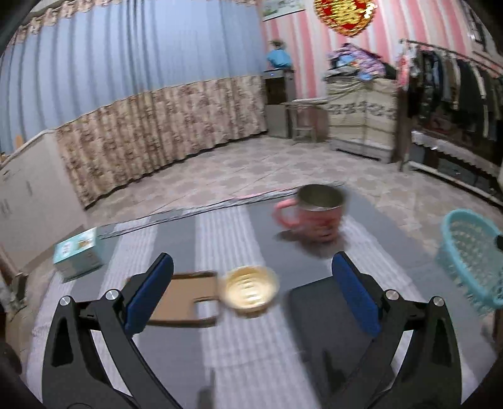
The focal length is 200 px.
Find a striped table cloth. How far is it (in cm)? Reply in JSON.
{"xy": [226, 239], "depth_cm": 30.6}
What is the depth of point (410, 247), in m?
0.23
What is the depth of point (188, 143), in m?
2.27
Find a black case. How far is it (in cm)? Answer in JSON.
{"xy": [317, 311], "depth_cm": 16.9}
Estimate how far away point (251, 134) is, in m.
2.80
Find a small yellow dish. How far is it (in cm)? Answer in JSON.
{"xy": [250, 291], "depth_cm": 21.7}
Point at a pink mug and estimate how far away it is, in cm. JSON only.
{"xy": [314, 214], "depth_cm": 23.5}
